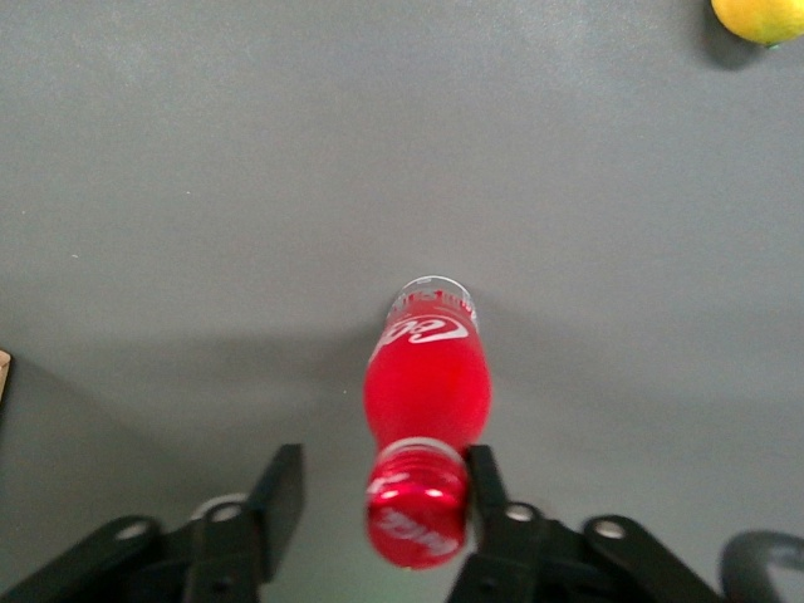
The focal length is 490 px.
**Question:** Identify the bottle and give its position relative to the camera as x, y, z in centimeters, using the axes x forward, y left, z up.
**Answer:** 15.9, -0.7, -2.6

